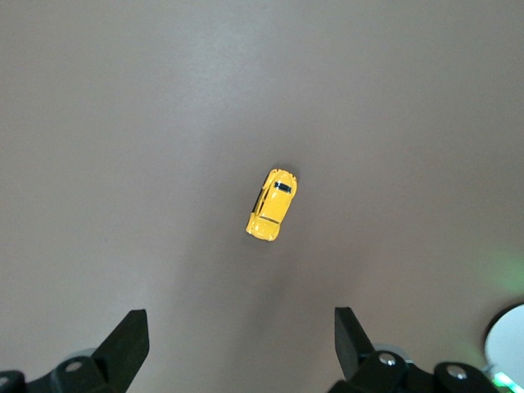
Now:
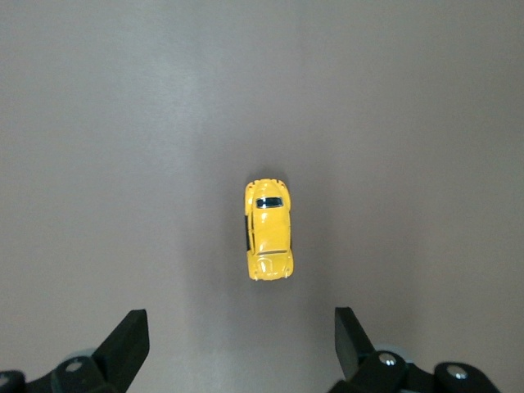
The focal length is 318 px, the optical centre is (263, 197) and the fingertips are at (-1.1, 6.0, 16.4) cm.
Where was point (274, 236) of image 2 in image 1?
[275, 209]
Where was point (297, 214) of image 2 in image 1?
[295, 203]
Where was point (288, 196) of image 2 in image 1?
[296, 188]
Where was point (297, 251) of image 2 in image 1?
[283, 227]
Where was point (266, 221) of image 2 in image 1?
[274, 198]
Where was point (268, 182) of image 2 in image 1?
[287, 174]
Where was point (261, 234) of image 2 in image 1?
[268, 205]
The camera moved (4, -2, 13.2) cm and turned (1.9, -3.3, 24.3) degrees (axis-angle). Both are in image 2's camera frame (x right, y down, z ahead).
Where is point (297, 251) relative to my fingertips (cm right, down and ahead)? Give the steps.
In image 1: (283, 227)
Lens distortion: small
With the camera's turn undone = (283, 227) rotated by (-1.9, 3.3, -24.3) degrees = (314, 223)
Shift in y = 223 - 251 = -28 px
Pixels from centre = 223 - 197 = 26 px
Depth = (focal length * move down - pixels from centre * move ahead) / shift = (318 * (-2) - 26 * 13.2) / (-28) = (-636 - 343.2) / (-28) = -979.2 / (-28) = 35.0 cm
Right of the camera = (x - centre x) * depth / focal length = (297 - 263) * 35.0 / 318 = 3.7 cm
Down from the camera = (y - centre y) * depth / focal length = (251 - 197) * 35.0 / 318 = 5.9 cm
From the fingertips = (right, down, depth) - fingertips = (3.7, 5.9, 35.0) - (-1.1, 6.0, 16.4) = (4.8, -0.1, 18.6) cm
Would closing now pinch that exact spot? no
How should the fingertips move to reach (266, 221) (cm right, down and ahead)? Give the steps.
In image 1: (274, 198)
Lens distortion: small
With the camera's turn undone = (274, 198) rotated by (-1.9, 3.3, -24.3) degrees = (294, 200)
Shift in x = 294 - 266 = 28 px
Pixels from centre = 294 - 263 = 31 px
Depth = (focal length * move right - pixels from centre * move ahead) / shift = (318 * 4 - 31 * 13.2) / 28 = (1272 - 409.2) / 28 = 862.8 / 28 = 30.8 cm
Right of the camera = (x - centre x) * depth / focal length = (266 - 263) * 30.8 / 318 = 0.3 cm
Down from the camera = (y - centre y) * depth / focal length = (221 - 197) * 30.8 / 318 = 2.3 cm
From the fingertips = (right, down, depth) - fingertips = (0.3, 2.3, 30.8) - (-1.1, 6.0, 16.4) = (1.4, -3.7, 14.4) cm
Would closing now pinch that exact spot? no
